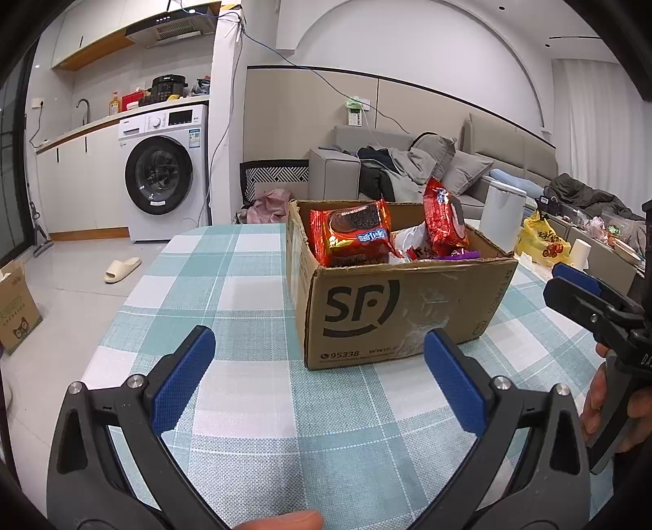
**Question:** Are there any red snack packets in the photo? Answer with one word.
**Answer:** Yes

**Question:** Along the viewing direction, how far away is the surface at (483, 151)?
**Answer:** 2.10 m

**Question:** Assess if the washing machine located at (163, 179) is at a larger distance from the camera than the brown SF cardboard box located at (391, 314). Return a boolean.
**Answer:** True

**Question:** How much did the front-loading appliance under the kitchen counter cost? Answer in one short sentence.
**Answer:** The photo doesn't show what it cost, so I can't tell.

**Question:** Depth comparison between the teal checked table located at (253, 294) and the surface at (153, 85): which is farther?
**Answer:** The surface at (153, 85)

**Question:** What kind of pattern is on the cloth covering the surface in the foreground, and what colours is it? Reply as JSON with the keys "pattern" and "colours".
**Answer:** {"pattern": "checked", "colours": ["teal", "white"]}

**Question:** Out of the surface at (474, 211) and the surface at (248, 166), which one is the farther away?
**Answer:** The surface at (248, 166)

